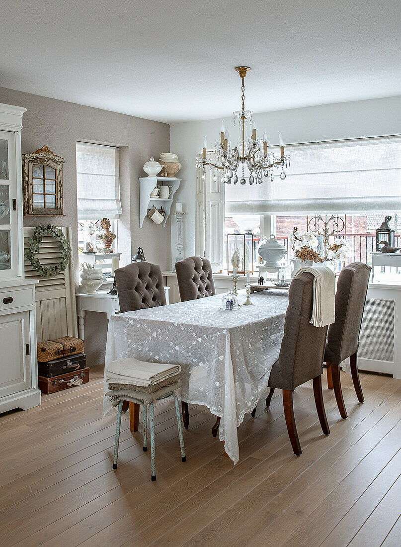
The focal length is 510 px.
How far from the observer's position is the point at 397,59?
11.4ft

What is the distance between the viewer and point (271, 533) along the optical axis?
2217 mm

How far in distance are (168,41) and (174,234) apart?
3040 millimetres

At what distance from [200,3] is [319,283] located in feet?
5.31

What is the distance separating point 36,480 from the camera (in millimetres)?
2699

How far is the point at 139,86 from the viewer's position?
163 inches

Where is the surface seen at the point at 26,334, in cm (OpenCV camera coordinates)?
(-131, 46, 383)

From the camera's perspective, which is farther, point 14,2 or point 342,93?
point 342,93

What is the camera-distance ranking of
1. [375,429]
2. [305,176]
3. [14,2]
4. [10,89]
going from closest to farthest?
[14,2] < [375,429] < [10,89] < [305,176]

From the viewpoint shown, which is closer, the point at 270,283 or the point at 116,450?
the point at 116,450

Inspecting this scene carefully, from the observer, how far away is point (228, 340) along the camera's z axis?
2842mm

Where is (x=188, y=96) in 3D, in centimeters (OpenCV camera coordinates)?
(-11, -156, 452)

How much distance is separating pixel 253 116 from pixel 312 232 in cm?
151

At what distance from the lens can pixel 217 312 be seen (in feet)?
11.3

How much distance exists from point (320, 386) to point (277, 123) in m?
2.99

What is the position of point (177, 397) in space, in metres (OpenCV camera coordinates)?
(-0.13, 0.69, 2.87)

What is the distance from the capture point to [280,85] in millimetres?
4141

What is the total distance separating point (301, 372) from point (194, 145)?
3.46 m

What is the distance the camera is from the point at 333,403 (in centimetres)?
386

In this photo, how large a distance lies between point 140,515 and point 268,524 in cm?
58

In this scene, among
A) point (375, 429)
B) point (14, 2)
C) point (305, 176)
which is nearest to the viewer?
point (14, 2)

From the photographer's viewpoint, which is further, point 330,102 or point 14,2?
point 330,102

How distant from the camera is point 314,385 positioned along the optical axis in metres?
3.24
